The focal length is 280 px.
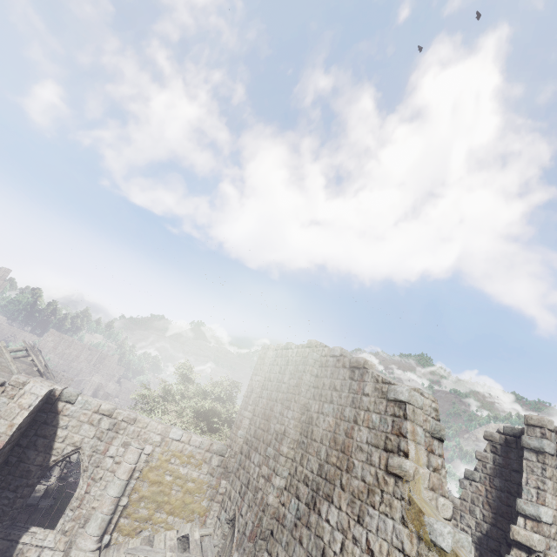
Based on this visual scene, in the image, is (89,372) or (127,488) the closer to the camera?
(127,488)

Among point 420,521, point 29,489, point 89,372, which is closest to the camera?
point 420,521

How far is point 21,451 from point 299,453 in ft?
36.4

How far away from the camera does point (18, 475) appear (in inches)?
435

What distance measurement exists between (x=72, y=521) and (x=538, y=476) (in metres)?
18.9

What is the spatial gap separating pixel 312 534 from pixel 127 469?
28.1 ft

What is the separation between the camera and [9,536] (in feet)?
34.7

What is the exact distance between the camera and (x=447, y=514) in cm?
807

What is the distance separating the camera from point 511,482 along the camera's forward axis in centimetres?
1244

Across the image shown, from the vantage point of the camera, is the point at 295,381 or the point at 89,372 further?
the point at 89,372

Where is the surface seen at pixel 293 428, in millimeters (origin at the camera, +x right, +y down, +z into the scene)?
(624, 6153, 11414)

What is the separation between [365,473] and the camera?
8.15m

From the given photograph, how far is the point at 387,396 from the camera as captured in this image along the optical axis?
878 cm

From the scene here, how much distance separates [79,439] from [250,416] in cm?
794

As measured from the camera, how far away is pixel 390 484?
742 centimetres

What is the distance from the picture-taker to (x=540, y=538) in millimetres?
9750

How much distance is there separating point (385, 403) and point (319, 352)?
4563 millimetres

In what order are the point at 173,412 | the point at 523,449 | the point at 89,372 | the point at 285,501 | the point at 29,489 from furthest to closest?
1. the point at 89,372
2. the point at 173,412
3. the point at 523,449
4. the point at 29,489
5. the point at 285,501

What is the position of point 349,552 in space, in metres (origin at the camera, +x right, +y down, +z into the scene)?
(1.89, 7.29, 7.42)

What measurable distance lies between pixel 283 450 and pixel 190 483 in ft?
20.2

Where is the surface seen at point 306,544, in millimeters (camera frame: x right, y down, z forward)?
(874, 8212, 8602)

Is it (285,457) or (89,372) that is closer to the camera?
(285,457)

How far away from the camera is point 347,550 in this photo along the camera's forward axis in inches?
295
